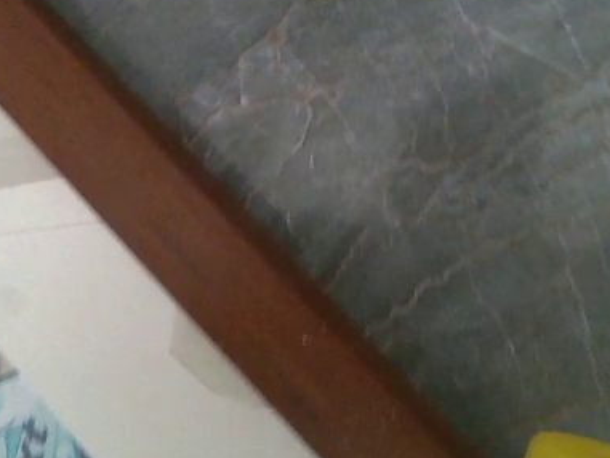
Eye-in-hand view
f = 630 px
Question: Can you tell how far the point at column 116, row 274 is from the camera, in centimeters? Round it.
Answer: 14

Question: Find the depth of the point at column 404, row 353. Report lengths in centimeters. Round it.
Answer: 14

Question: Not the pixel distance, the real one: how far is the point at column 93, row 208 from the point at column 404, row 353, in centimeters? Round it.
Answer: 8

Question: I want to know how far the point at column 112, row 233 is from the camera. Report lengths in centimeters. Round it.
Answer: 14

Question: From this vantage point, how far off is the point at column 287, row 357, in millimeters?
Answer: 133

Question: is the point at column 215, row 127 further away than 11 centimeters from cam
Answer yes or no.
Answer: Yes

